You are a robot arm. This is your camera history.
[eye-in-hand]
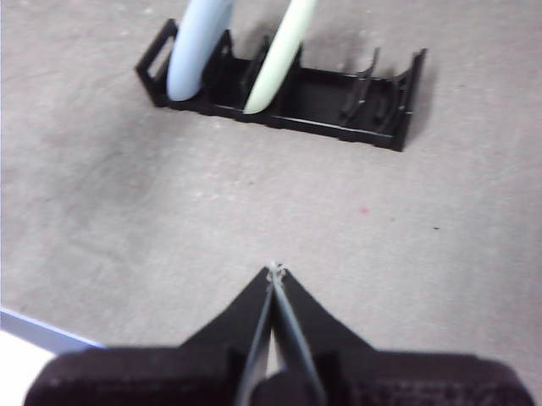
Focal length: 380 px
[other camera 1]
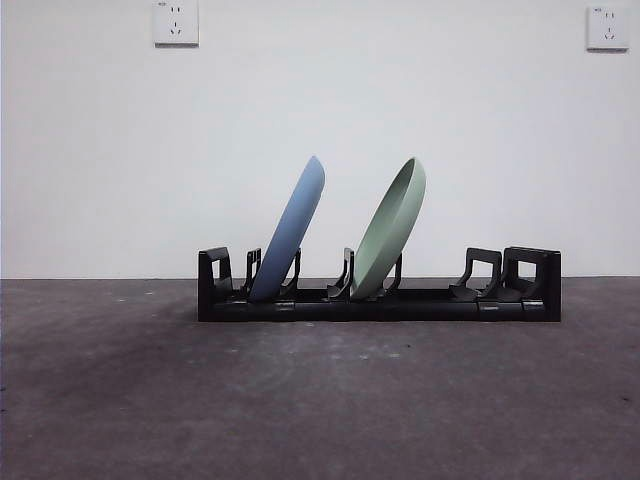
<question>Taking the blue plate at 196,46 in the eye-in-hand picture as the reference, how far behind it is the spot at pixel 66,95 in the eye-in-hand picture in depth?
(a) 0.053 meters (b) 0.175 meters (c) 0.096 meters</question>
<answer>(b) 0.175 meters</answer>
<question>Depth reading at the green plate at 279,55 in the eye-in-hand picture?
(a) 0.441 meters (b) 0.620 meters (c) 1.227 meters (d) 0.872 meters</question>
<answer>(a) 0.441 meters</answer>
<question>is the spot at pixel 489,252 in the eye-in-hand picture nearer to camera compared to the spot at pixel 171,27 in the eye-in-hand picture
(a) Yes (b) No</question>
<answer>(a) Yes</answer>
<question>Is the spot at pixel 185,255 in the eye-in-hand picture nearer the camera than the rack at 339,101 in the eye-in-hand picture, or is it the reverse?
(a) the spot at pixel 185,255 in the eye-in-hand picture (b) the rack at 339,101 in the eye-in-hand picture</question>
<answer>(a) the spot at pixel 185,255 in the eye-in-hand picture</answer>
